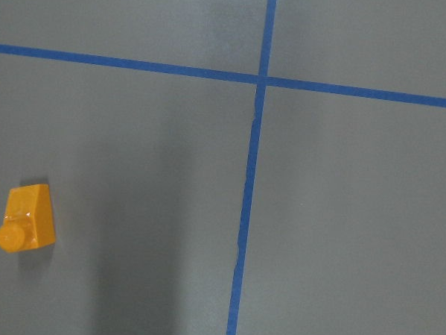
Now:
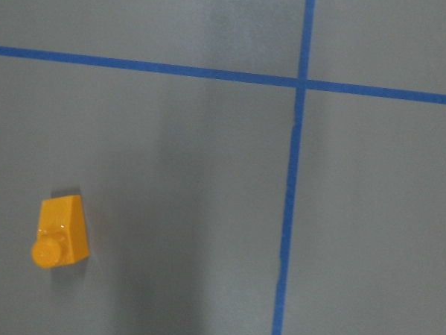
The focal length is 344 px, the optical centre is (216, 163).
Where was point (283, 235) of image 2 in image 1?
[242, 224]
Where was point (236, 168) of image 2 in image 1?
[198, 160]
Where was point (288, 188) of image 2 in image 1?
[247, 179]
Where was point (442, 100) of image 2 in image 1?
[394, 98]
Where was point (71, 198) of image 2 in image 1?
[39, 187]
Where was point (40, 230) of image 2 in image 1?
[6, 217]
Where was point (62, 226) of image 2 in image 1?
[28, 213]
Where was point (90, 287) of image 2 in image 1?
[56, 273]
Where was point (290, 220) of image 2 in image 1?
[248, 210]
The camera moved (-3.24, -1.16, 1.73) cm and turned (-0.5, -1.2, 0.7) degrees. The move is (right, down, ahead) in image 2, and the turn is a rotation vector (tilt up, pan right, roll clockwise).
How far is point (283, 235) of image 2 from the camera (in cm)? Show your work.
Match in image 1: (242, 224)
Lens distortion: small
Without the rotation = (242, 224) rotated by (0.5, 1.2, -0.7) degrees = (250, 221)
Disparity in x = 250 - 283 = -33 px
Pixels from centre = 250 - 216 = 34 px
Depth = (focal length * move right - pixels from centre * move ahead) / disparity = (344 * (-3.24) - 34 * 1.73) / (-33) = (-1114.56 - 58.82) / (-33) = -1173.38 / (-33) = 35.6 cm
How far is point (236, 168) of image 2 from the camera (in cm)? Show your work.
Match in image 1: (198, 160)
Lens distortion: small
Without the rotation = (198, 160) rotated by (0.5, 1.2, -0.7) degrees = (205, 157)
Disparity in x = 205 - 236 = -31 px
Pixels from centre = 205 - 216 = -11 px
Depth = (focal length * move right - pixels from centre * move ahead) / disparity = (344 * (-3.24) - (-11) * 1.73) / (-31) = (-1114.56 - (-19.03)) / (-31) = -1095.53 / (-31) = 35.3 cm
